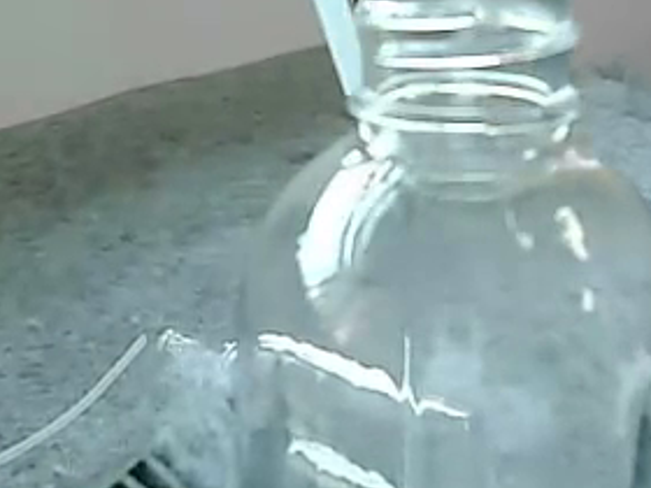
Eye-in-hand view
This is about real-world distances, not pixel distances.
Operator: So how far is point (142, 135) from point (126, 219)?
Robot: 3.9 inches
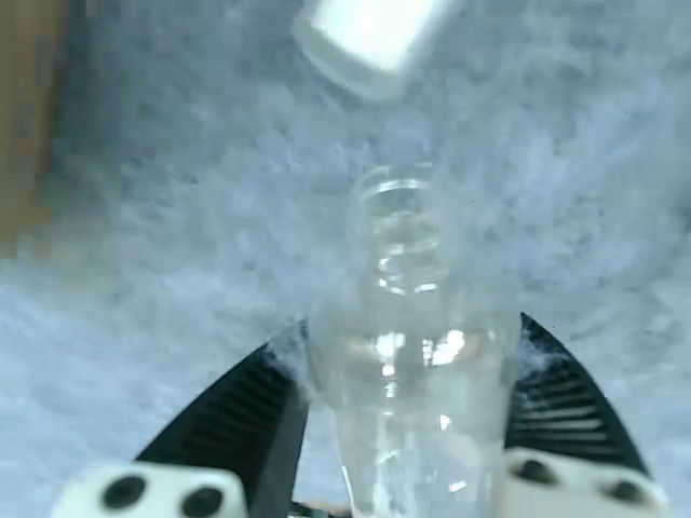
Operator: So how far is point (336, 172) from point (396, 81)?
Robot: 0.8 inches
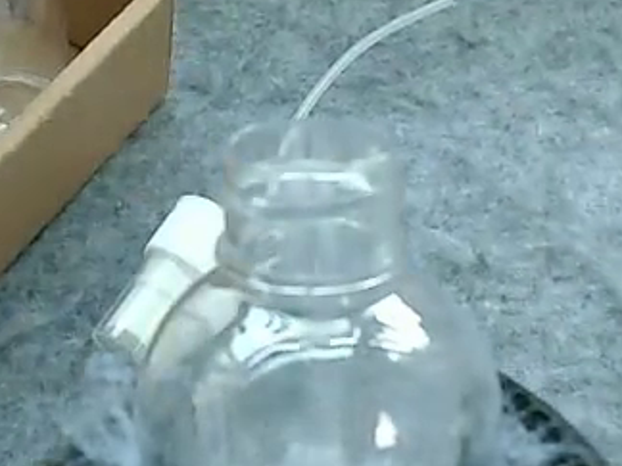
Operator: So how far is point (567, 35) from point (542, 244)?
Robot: 3.2 inches
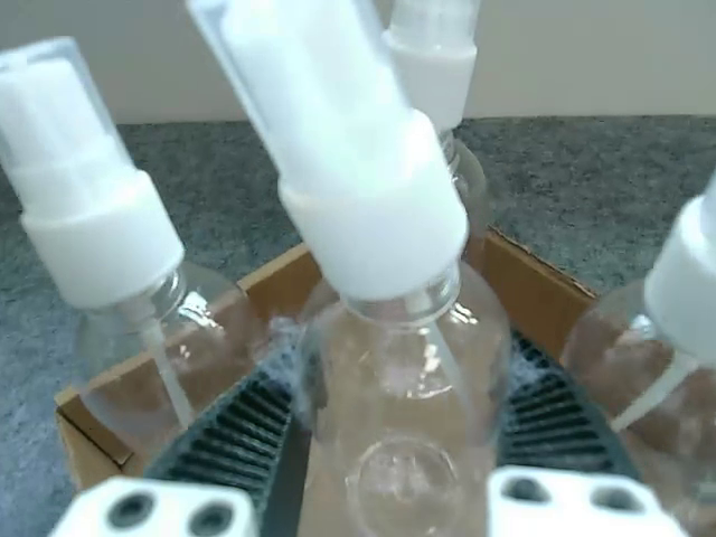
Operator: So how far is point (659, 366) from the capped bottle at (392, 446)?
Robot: 2.0 inches
